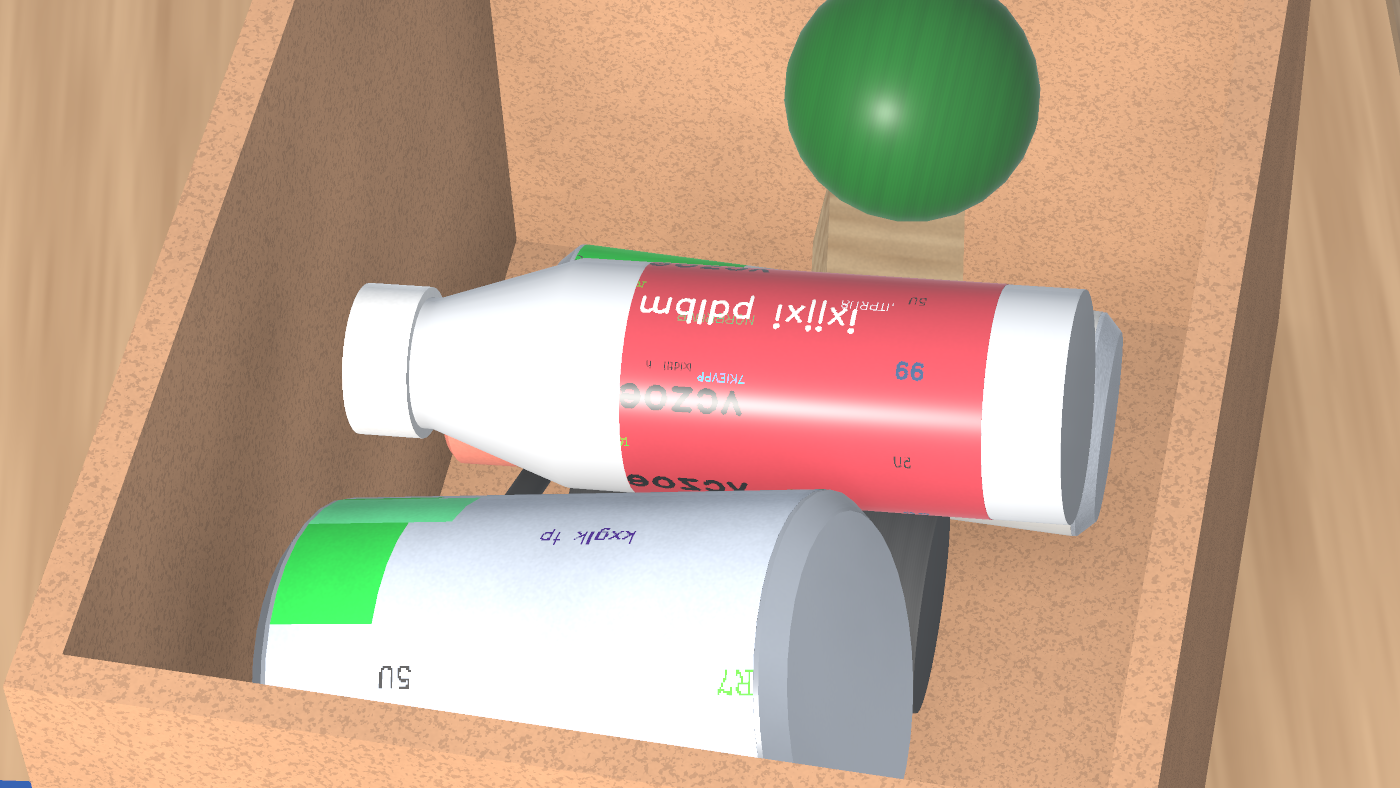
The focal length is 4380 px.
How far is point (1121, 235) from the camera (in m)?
1.059
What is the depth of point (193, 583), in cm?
84.6
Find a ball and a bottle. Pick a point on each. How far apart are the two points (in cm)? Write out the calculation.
Ball: pixel (912, 103), depth: about 94.7 cm
Bottle: pixel (745, 382), depth: about 82.9 cm
Offset in the image plane: about 7.1 cm
Depth offset = 94.7 - 82.9 = 11.8 cm
Total distance = sqrt(offset in the image plane^2 + depth offset^2) = sqrt(7.1^2 + 11.8^2) = 13.8 cm
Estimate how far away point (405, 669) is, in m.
0.820
